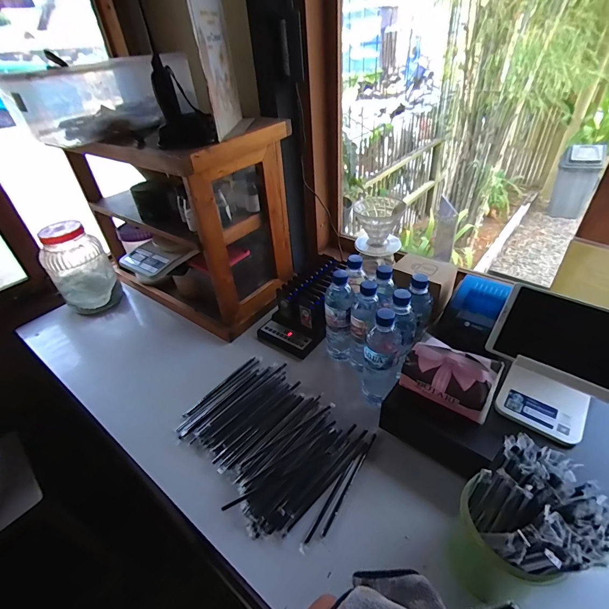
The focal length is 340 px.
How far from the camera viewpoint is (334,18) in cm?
77.0

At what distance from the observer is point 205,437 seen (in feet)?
2.14

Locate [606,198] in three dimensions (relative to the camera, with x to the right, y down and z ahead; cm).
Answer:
(55.8, -19.5, 63.6)

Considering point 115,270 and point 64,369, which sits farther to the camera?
point 115,270

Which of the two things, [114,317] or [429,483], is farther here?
[114,317]

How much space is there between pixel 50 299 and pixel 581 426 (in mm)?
1289

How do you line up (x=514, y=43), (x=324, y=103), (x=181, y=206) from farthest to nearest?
(x=514, y=43) → (x=324, y=103) → (x=181, y=206)

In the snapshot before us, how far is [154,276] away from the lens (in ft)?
2.67

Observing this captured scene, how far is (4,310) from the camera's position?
0.92 m

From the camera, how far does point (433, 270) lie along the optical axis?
72.5 cm

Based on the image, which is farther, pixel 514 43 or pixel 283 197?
pixel 514 43

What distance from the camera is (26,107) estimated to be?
688mm

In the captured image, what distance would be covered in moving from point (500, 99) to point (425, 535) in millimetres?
2619

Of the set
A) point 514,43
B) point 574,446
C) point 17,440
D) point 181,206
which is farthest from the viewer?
point 514,43

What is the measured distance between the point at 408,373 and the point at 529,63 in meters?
2.45

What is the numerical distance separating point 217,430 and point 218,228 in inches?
16.11

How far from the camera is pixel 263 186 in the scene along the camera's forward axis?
0.81 meters

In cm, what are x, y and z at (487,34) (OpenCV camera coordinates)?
(110.1, -162.7, 207.7)

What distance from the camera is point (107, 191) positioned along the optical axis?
1033mm

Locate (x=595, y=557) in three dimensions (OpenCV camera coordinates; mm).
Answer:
(270, 235, 320)

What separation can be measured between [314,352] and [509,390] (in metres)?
0.40

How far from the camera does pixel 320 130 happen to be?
88.7 cm

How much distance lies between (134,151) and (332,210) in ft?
1.81
